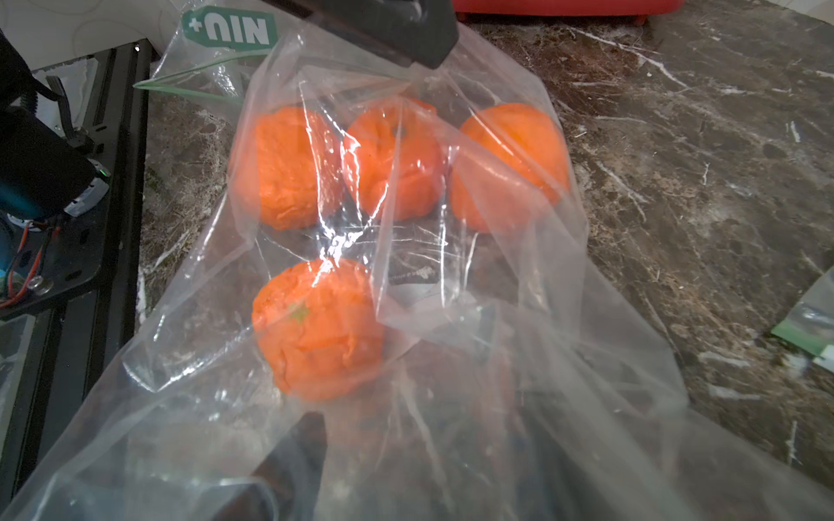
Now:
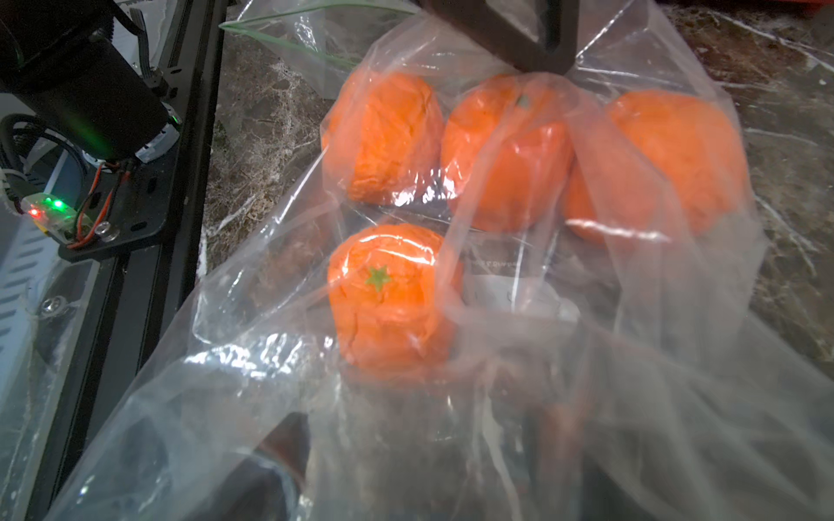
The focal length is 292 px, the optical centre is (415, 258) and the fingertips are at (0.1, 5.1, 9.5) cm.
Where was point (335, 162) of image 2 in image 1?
[242, 207]
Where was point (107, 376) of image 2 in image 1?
[51, 416]
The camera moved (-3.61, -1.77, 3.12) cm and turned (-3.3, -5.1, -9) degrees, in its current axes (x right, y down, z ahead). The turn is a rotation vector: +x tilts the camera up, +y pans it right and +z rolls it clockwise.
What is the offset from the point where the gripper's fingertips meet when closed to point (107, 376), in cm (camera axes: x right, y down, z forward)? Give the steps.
Same point in image 1: (51, 416)
Lens distortion: small
With the camera's turn undone = (51, 416) rotated by (3.3, 5.1, 9) degrees = (102, 332)
Disparity in y = 332 − 376 = -44 px
Pixels from centre = 332 − 258 = 74 px
Depth = (focal length × move down − pixels from centre × move ahead) ÷ disparity = (292 × (-1.77) − 74 × 3.12) ÷ (-44) = (-516.84 − 230.88) ÷ (-44) = -747.72 ÷ (-44) = 17.0 cm
Right of the camera ≈ -18.1 cm
Down from the camera ≈ 6.4 cm
Offset = (right, down, depth) − fingertips = (-18.1, 6.4, 17.0) − (0.1, 5.1, 9.5) = (-18.2, 1.3, 7.5) cm
Between the fingers? no
